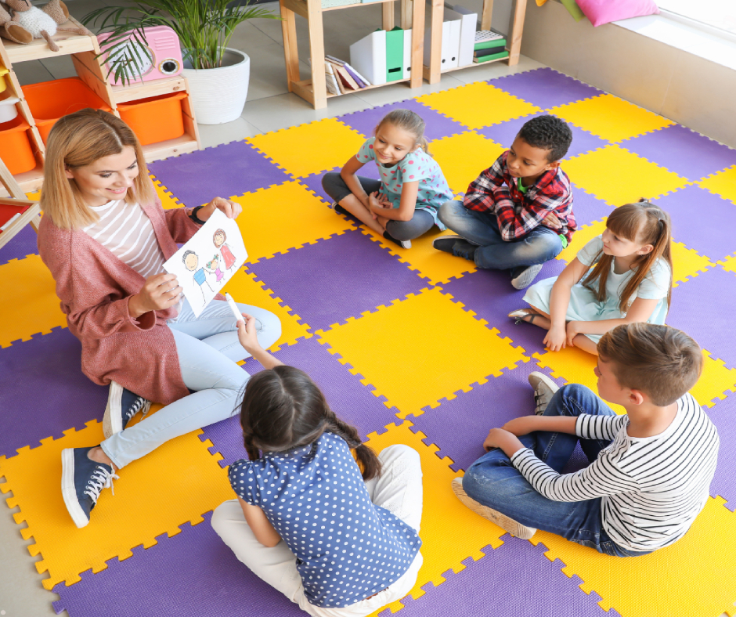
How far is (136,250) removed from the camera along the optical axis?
249cm

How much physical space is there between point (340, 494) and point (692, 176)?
12.2 feet

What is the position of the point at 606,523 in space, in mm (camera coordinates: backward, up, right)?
(-2064, -720, 798)

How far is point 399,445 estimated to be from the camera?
2254mm

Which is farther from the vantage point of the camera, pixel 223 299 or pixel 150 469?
pixel 223 299

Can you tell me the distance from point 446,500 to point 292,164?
2744mm

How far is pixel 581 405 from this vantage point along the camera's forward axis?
7.72 ft

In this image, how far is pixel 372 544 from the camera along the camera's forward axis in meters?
1.72

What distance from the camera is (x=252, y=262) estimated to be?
11.4 feet

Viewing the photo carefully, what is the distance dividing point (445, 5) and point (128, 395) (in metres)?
4.70

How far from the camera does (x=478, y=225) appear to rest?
346cm

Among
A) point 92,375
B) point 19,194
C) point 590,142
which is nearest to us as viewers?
point 92,375

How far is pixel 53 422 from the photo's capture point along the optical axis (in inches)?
103

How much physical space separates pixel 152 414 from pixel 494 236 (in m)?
2.03

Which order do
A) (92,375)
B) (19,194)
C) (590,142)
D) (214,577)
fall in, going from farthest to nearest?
1. (590,142)
2. (19,194)
3. (92,375)
4. (214,577)

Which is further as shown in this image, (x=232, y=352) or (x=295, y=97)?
(x=295, y=97)

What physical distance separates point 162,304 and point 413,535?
1140mm

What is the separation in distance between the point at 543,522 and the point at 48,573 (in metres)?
1.72

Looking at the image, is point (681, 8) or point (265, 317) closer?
point (265, 317)

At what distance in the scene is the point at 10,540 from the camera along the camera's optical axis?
2213 mm

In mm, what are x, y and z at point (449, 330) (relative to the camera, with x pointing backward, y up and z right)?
(-3074, -111, 404)

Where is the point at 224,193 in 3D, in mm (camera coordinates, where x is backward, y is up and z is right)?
(-4008, 751, -934)

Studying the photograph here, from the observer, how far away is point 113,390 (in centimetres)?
251
